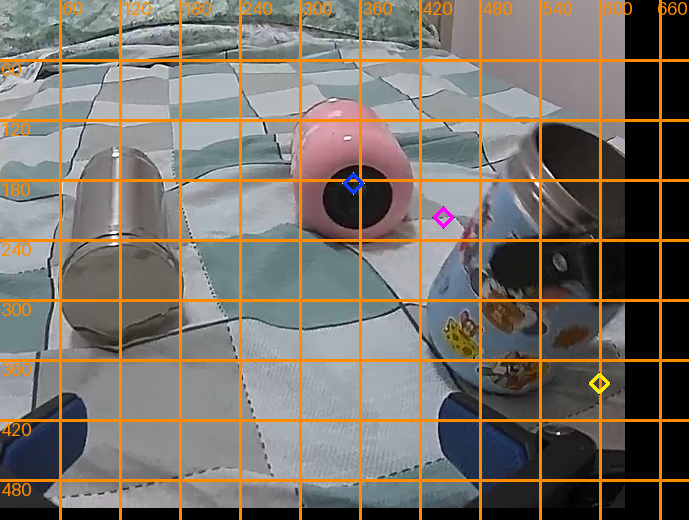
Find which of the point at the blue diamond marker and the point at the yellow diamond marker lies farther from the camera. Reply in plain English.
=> Probably the point at the blue diamond marker.
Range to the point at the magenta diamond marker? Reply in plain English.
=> That's 42.3 centimetres.
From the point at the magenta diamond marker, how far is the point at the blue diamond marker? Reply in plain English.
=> About 9.9 centimetres.
